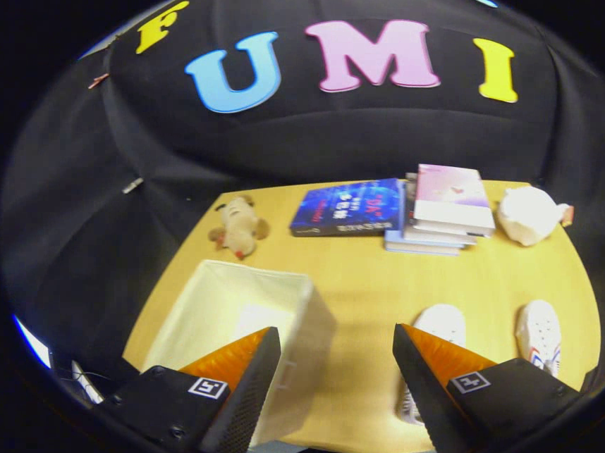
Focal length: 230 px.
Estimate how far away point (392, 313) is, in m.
0.385
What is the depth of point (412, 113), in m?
0.580
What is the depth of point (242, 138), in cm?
70.4
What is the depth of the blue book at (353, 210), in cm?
56.4
